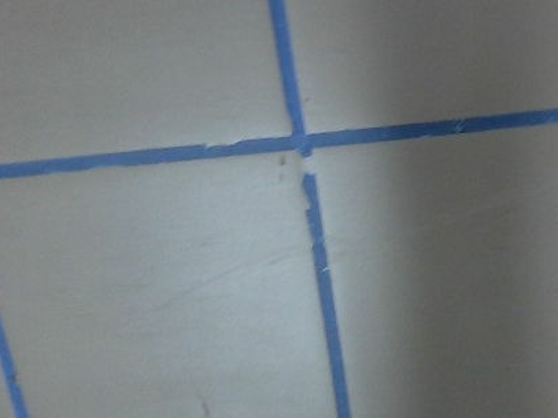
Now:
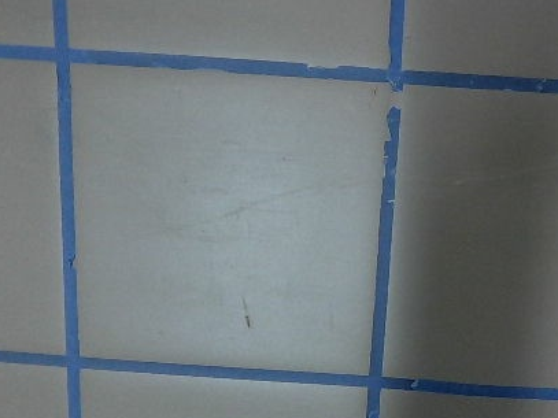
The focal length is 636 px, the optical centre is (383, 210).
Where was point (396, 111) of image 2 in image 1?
[311, 177]
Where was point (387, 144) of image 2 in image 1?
[308, 212]
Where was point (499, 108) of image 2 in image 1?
[420, 156]
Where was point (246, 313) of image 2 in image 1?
[199, 402]
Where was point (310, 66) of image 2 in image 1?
[209, 146]
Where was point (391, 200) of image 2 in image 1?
[325, 268]
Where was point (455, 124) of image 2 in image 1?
[377, 179]
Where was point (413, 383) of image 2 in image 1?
out of view
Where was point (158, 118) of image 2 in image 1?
[65, 225]
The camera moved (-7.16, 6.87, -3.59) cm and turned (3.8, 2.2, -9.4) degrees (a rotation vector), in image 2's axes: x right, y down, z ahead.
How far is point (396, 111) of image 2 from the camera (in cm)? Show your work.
Match in image 1: (311, 177)
Lens distortion: small
With the camera's turn undone = (311, 177) rotated by (-3.8, -2.2, 9.4) degrees = (289, 206)
Shift in x = 289 − 396 = -107 px
Pixels from centre = 289 − 383 = -94 px
Depth = (focal length × move right − pixels from centre × move ahead) ÷ shift = (636 × (-7.16) − (-94) × (-3.59)) ÷ (-107) = (-4553.76 − 337.46) ÷ (-107) = -4891.22 ÷ (-107) = 45.7 cm
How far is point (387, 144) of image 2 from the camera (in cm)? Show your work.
Match in image 1: (308, 212)
Lens distortion: small
With the camera's turn undone = (308, 212) rotated by (-3.8, -2.2, 9.4) degrees = (280, 240)
Shift in x = 280 − 387 = -107 px
Pixels from centre = 280 − 383 = -103 px
Depth = (focal length × move right − pixels from centre × move ahead) ÷ shift = (636 × (-7.16) − (-103) × (-3.59)) ÷ (-107) = (-4553.76 − 369.77) ÷ (-107) = -4923.53 ÷ (-107) = 46.0 cm
